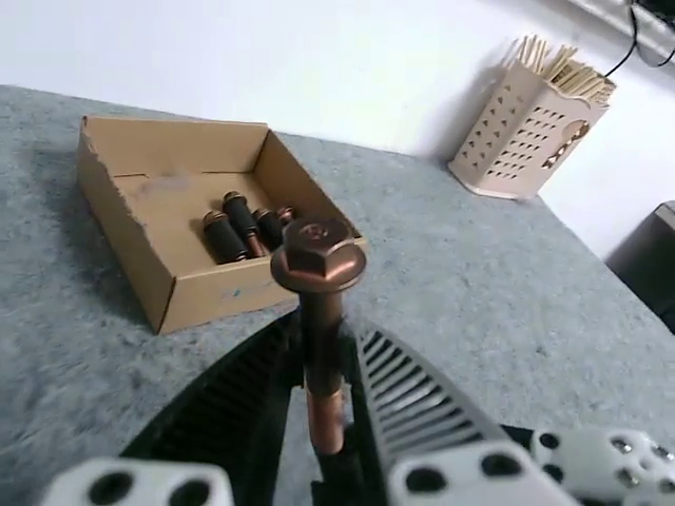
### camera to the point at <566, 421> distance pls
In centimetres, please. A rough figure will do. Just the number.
37

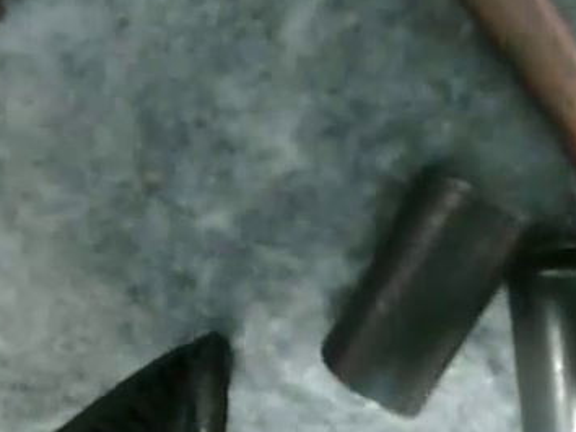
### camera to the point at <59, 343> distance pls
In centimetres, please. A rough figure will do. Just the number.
12

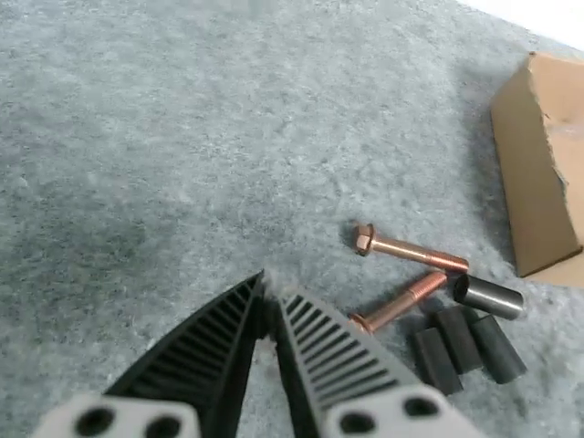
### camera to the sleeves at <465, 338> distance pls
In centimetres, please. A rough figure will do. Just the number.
22

